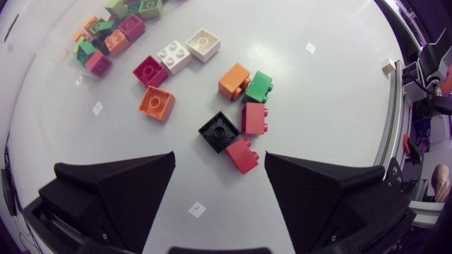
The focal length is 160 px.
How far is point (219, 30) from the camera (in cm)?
21.1
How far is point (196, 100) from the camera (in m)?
0.191
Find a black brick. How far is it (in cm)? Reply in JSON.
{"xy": [219, 132], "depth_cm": 16.6}
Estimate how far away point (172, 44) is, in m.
0.183
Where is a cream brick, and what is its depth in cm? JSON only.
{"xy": [203, 44], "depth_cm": 19.0}
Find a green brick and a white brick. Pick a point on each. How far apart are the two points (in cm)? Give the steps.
Green brick: at (259, 87), depth ≈ 16.2 cm
White brick: at (174, 56), depth ≈ 18.2 cm
Offset across the image ≈ 10.5 cm
Depth offset = 18.2 − 16.2 = 2.0 cm
Straight-line distance = √(offset across the image² + depth offset²) = √(10.5² + 2.0²) = 10.7 cm
